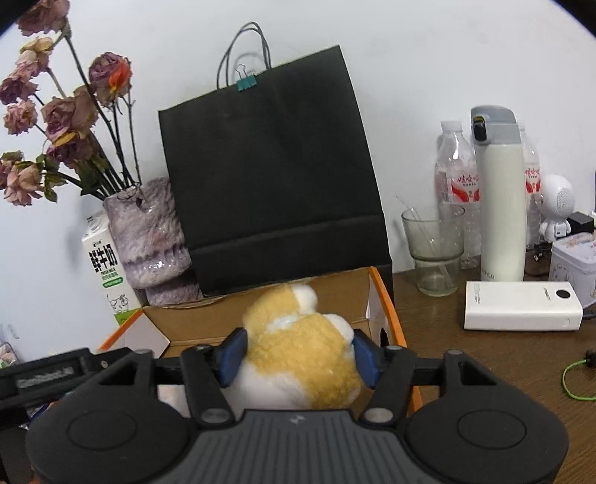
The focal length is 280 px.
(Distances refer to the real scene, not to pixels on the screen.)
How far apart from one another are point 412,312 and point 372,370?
26.3cm

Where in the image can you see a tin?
(574,261)

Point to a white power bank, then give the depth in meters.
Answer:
(522, 305), 0.218 meters

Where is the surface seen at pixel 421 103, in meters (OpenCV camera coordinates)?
(0.190, -0.221, 0.363)

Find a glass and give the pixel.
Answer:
[434, 249]

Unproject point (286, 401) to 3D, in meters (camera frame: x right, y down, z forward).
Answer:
(-0.005, 0.063, 0.097)

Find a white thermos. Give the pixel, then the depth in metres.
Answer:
(501, 197), 0.250 metres

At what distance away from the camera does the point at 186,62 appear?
379 mm

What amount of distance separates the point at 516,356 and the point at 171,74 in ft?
2.06

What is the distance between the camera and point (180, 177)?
332mm

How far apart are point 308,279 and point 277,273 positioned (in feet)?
0.17

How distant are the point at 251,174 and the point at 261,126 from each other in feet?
0.20

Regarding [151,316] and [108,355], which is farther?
[151,316]

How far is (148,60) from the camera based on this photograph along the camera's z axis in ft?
1.25

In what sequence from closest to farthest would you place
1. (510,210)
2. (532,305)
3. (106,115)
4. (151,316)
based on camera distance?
(532,305) < (510,210) < (106,115) < (151,316)

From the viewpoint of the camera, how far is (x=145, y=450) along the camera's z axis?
0.118 feet

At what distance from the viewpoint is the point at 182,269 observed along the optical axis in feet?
1.25

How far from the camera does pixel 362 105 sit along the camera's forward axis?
1.244ft

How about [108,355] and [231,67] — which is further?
[231,67]

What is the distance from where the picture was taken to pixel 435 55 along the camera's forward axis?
33.1 centimetres

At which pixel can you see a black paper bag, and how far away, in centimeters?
(272, 160), 31.8 centimeters

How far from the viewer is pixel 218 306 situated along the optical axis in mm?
339
